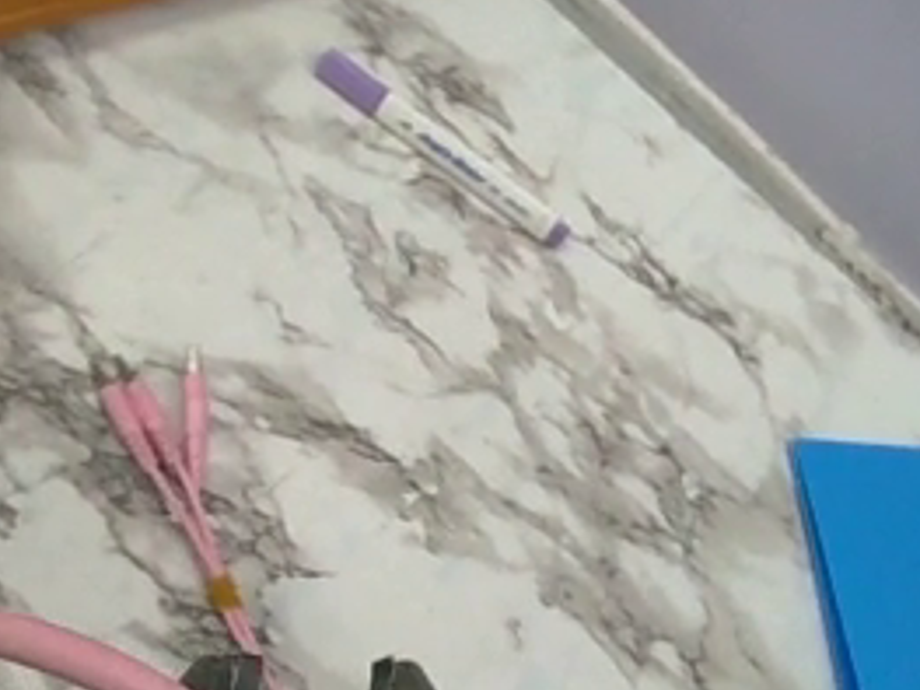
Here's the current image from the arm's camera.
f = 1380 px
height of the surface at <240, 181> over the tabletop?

0.000 m

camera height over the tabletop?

0.437 m

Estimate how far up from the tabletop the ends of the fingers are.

0.297 m

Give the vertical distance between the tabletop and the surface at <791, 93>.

0.026 m

